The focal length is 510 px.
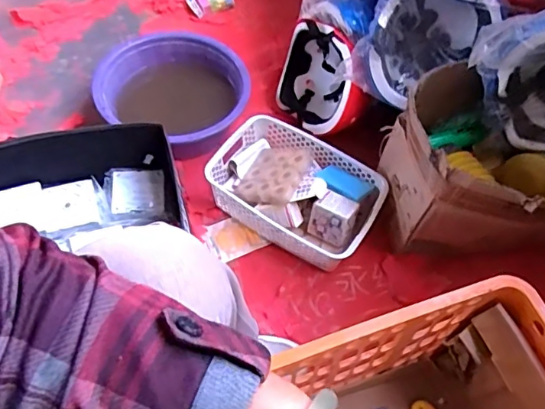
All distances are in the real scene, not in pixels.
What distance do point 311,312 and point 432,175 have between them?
30.6 cm

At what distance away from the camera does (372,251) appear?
90.0cm

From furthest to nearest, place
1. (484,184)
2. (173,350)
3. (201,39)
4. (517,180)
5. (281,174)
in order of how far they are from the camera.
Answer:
(201,39)
(281,174)
(517,180)
(484,184)
(173,350)

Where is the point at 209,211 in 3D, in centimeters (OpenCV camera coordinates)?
(-11.9, 1.3, 95.6)

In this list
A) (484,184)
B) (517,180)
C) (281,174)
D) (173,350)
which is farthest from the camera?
(281,174)

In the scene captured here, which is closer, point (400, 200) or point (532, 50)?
point (532, 50)

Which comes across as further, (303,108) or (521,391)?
(303,108)

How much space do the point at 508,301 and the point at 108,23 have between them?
43.41 inches

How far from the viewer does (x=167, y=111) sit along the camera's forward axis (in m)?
1.098

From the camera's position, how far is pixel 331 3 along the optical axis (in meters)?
0.936

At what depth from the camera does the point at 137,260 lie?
0.368 m

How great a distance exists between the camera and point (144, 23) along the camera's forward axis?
1.262 meters

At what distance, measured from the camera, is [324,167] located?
935 millimetres

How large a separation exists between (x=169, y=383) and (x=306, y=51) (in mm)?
869

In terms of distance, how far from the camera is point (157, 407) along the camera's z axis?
27.8 cm

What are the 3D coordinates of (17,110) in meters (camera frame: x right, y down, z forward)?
(-0.547, -0.202, 1.106)

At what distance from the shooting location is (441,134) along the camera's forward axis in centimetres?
83.9

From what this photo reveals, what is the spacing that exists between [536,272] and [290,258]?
18.53 inches

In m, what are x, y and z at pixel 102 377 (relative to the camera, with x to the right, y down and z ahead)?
(-0.094, 0.096, 0.284)

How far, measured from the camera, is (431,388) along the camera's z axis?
2.515ft

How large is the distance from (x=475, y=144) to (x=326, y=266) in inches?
12.76

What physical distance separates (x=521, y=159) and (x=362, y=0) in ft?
1.425
